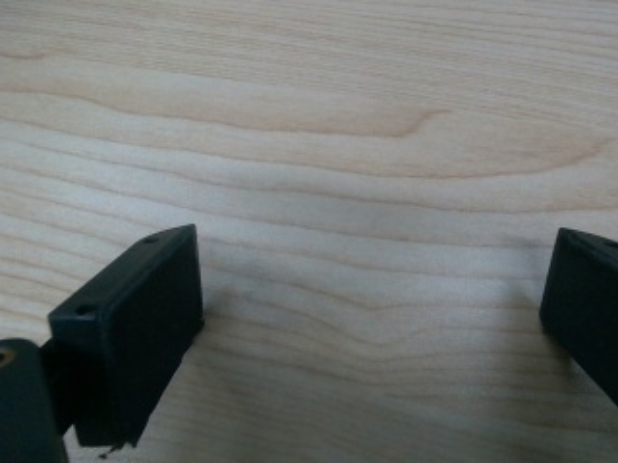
Q: Is point (138, 332) farther from the camera than point (335, 54)?
A: No.
Q: the depth at point (566, 377)?
A: 3.6 in.
Q: Which lies at a shorter distance from the camera: point (474, 91) or point (122, 33)?
A: Point (474, 91).
Q: Measure the straight-line distance from point (369, 296) to point (138, 332).
A: 2.2 in.
